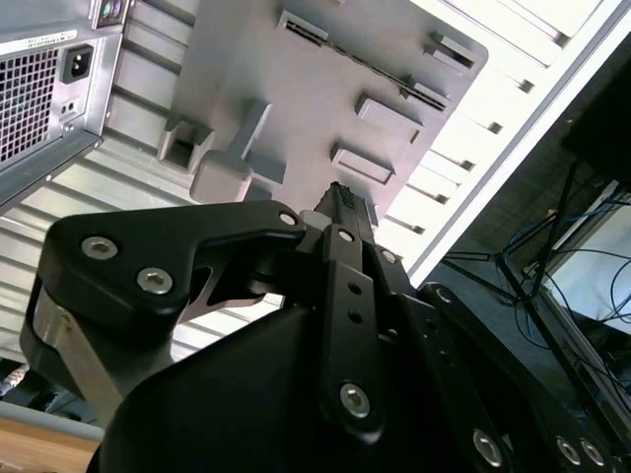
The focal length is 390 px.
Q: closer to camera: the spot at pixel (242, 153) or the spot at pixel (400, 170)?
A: The spot at pixel (242, 153)
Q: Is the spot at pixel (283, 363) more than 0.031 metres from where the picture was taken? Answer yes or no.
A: Yes
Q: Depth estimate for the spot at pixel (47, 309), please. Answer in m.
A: 0.079 metres
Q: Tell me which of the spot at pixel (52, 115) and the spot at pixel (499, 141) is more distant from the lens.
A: The spot at pixel (499, 141)
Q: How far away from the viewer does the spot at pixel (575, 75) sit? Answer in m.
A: 0.317 metres
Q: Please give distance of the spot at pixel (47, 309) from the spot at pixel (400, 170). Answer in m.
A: 0.319 metres
